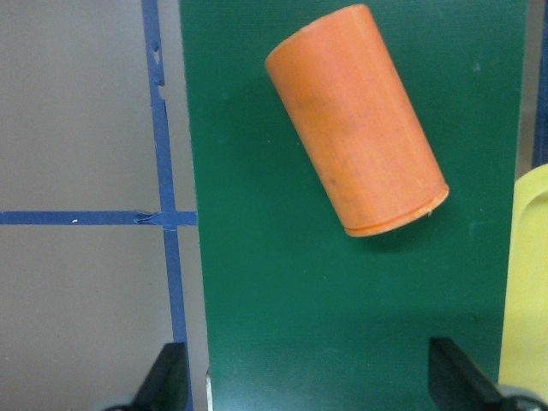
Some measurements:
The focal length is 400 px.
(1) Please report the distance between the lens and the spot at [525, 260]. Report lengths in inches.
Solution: Around 9.9 inches
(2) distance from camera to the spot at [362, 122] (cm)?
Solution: Around 14.7 centimeters
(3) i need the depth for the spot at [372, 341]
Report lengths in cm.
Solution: Around 20.0 centimeters
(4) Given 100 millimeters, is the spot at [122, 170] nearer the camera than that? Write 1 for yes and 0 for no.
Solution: 0
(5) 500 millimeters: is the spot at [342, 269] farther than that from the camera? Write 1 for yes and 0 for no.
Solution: 0
